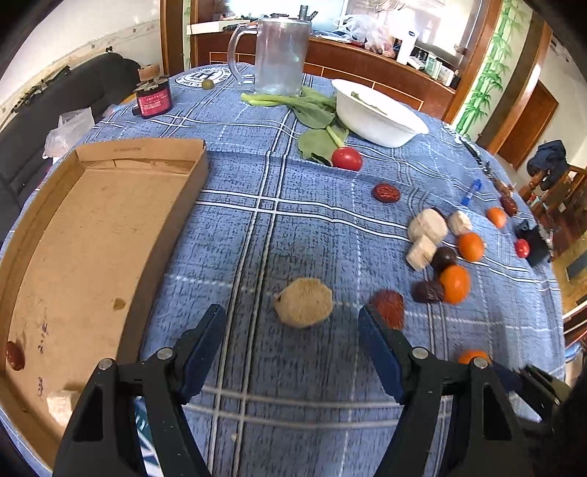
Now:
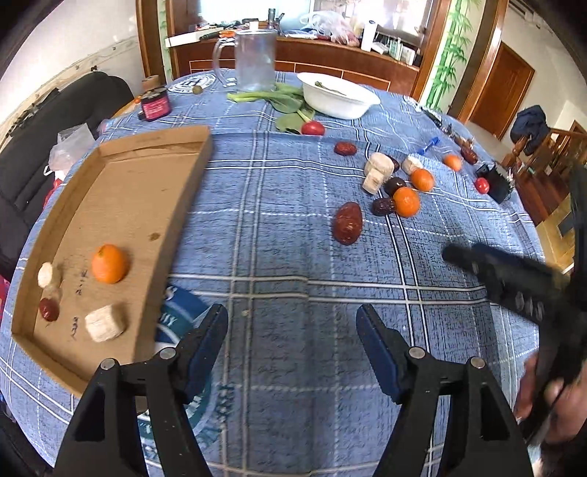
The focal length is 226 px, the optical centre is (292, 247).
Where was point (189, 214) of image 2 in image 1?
[164, 277]
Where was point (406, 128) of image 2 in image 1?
[447, 164]
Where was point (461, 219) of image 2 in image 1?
[501, 297]
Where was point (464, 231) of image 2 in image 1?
[503, 314]
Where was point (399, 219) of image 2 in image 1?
[442, 306]
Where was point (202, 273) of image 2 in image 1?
hidden
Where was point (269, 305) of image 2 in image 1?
[266, 432]
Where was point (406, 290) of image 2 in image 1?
hidden
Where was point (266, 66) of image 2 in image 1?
[292, 65]
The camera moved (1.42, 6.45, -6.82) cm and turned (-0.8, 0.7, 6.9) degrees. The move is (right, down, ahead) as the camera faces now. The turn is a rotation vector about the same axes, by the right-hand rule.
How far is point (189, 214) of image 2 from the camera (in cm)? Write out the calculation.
Same point in image 1: (164, 277)
Lens distortion: too large to triangulate
Depth by eye ~ 21.2 cm
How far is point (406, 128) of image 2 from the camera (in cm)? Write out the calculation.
Same point in image 1: (447, 164)
Lens distortion: too large to triangulate
Depth by eye ~ 36.6 cm
